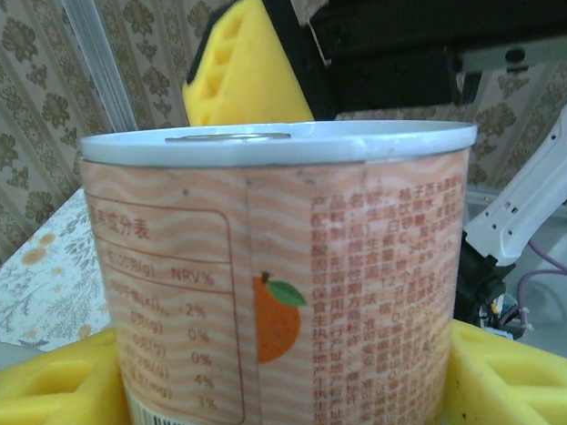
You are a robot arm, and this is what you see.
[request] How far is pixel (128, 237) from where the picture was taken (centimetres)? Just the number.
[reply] 5.0
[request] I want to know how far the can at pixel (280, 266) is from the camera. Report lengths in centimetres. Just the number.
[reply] 4.5
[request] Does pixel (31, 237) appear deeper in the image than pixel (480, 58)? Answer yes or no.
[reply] yes
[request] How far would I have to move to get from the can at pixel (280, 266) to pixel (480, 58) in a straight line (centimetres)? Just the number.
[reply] 12.4
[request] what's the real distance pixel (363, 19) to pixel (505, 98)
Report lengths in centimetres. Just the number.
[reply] 62.1
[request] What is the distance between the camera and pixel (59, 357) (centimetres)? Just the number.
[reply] 7.1
